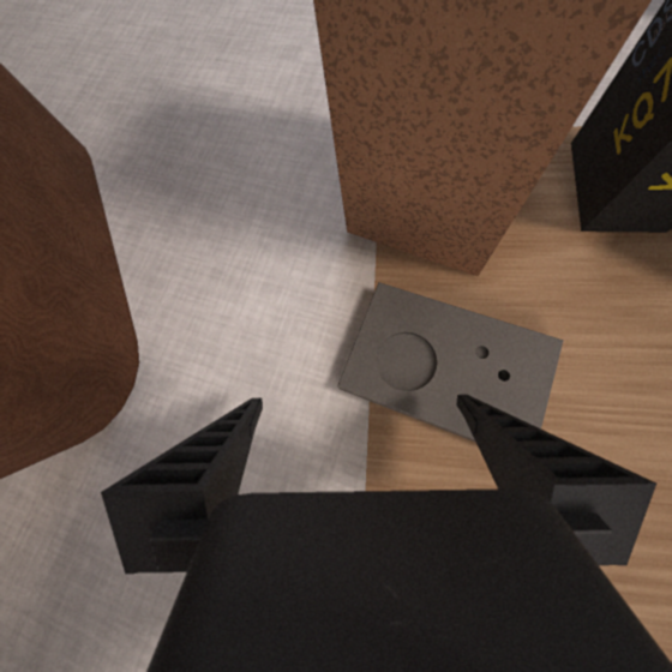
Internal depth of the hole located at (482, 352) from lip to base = 0.3 cm
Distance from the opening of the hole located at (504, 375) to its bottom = 0.7 cm
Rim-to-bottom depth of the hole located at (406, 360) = 0.3 cm
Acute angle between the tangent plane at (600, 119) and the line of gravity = 0 deg
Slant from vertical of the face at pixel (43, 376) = 0 deg
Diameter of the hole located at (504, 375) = 0.6 cm
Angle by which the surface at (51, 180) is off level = 90 deg
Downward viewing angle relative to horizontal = 73 deg
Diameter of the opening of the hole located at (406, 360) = 3.1 cm
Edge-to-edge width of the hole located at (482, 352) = 0.7 cm
